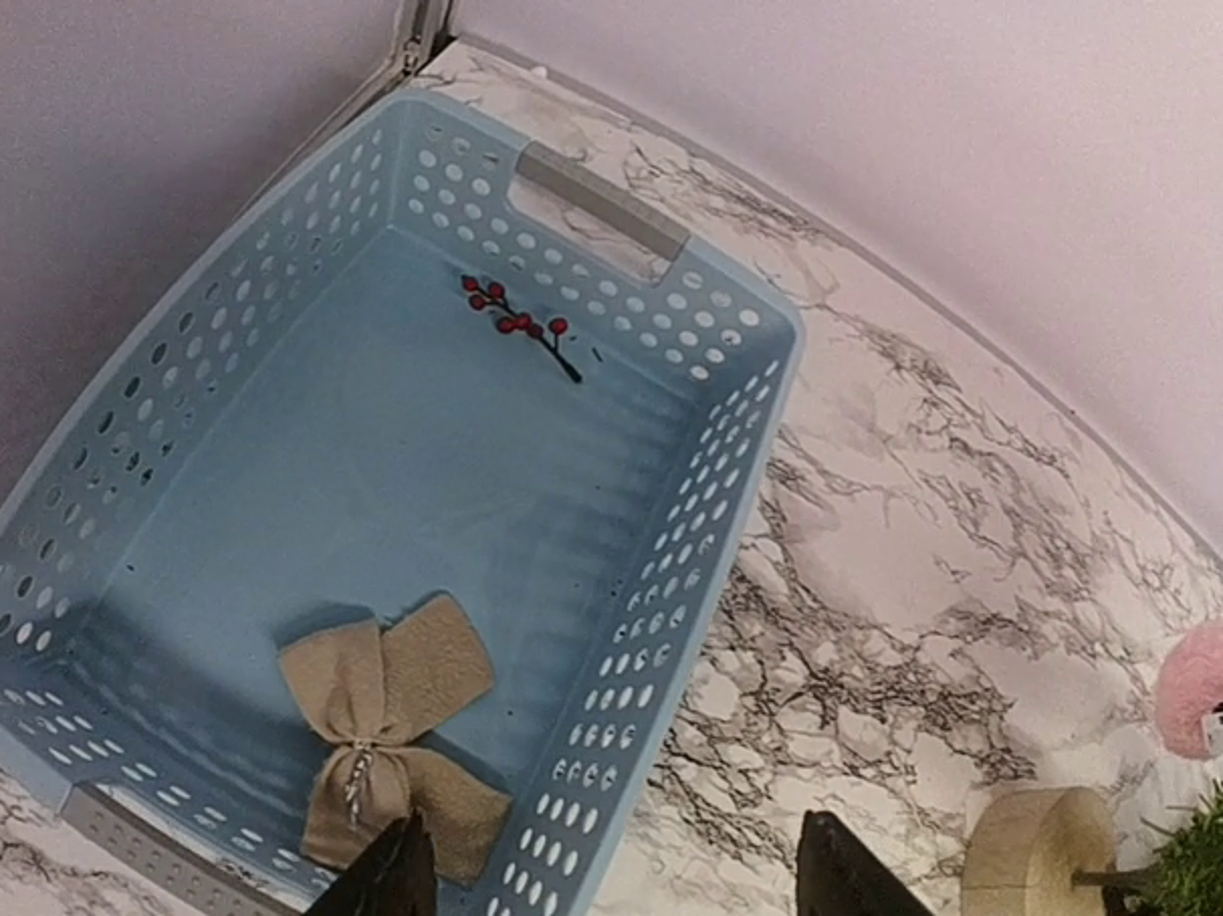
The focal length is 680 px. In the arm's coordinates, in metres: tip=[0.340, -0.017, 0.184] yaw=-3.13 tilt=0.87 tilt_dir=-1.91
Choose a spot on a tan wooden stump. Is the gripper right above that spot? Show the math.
Tan wooden stump: at (1036, 836)
Going straight down, the gripper lands at: (454, 788)
Error right in the image ≈ 0.299 m
Error up in the image ≈ -0.054 m
Image right, in the arm's axes = (cos(yaw), sin(yaw)) = (cos(-3.13), sin(-3.13)) = (-1.000, -0.012)
Image up, in the arm's axes = (-sin(yaw), cos(yaw)) = (0.012, -1.000)
Move = error right · image right + error up · image up = 0.299 · (-1.000, -0.012) + (-0.054) · (0.012, -1.000) = (-0.300, 0.050) m
Goal = tip + move = (0.340, -0.017) + (-0.300, 0.050) = (0.040, 0.033) m
Length of the move = √((-0.300)² + 0.050²) = 0.304 m
Lined up (within 0.02 m)? 0.304 ≥ 0.02, so no
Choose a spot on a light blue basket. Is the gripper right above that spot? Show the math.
Light blue basket: at (315, 444)
Going straight down, the gripper lands at: (454, 788)
Error right in the image ≈ -0.065 m
Error up in the image ≈ 0.137 m
Image right, in the arm's axes = (cos(yaw), sin(yaw)) = (cos(-3.13), sin(-3.13)) = (-1.000, -0.012)
Image up, in the arm's axes = (-sin(yaw), cos(yaw)) = (0.012, -1.000)
Move = error right · image right + error up · image up = -0.065 · (-1.000, -0.012) + 0.137 · (0.012, -1.000) = (0.067, -0.136) m
Goal = tip + move = (0.340, -0.017) + (0.067, -0.136) = (0.407, -0.153) m
Length of the move = √(0.067² + (-0.136)²) = 0.152 m
Lined up (within 0.02 m)? 0.152 ≥ 0.02, so no
